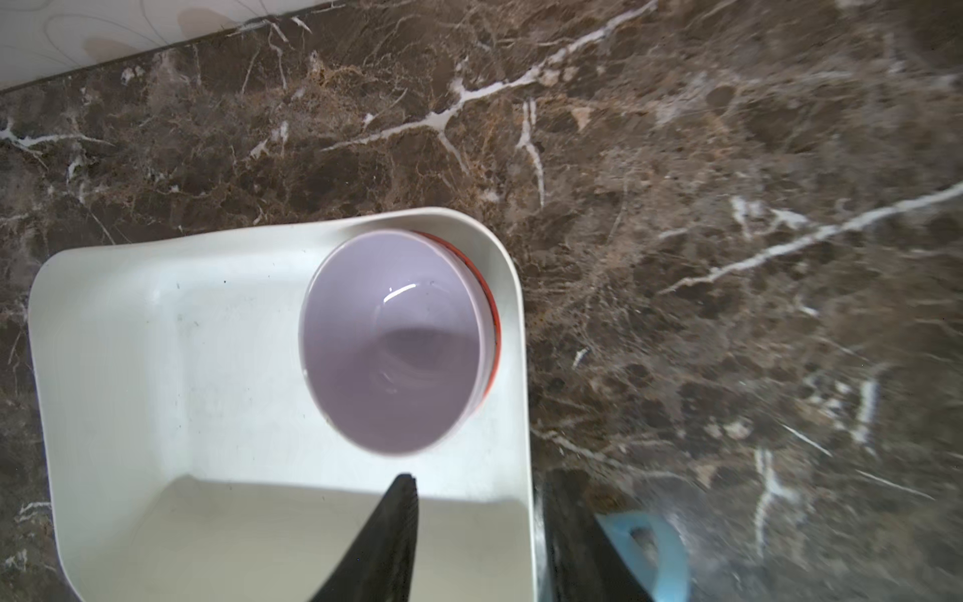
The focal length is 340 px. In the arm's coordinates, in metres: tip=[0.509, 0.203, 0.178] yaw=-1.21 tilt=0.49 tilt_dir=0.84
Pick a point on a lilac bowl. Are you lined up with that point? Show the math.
Lilac bowl: pixel (391, 345)
Spot straight below the gripper: (529, 362)
Gap right in the picture ≈ -0.089 m
Gap up in the picture ≈ 0.016 m
Picture right, in the arm's axes = (cos(yaw), sin(yaw)) = (cos(-1.21), sin(-1.21)) = (0.353, -0.936)
Picture up, in the arm's axes = (-sin(yaw), cos(yaw)) = (0.936, 0.353)
Move = gap right × picture right + gap up × picture up = -0.089 × (0.353, -0.936) + 0.016 × (0.936, 0.353) = (-0.016, 0.089) m
New position = tip + move = (0.509, 0.203) + (-0.016, 0.089) = (0.493, 0.292) m
Length of the move = √((-0.016)² + 0.089²) = 0.090 m
Lined up (within 0.02 m)? 0.090 ≥ 0.02, so no
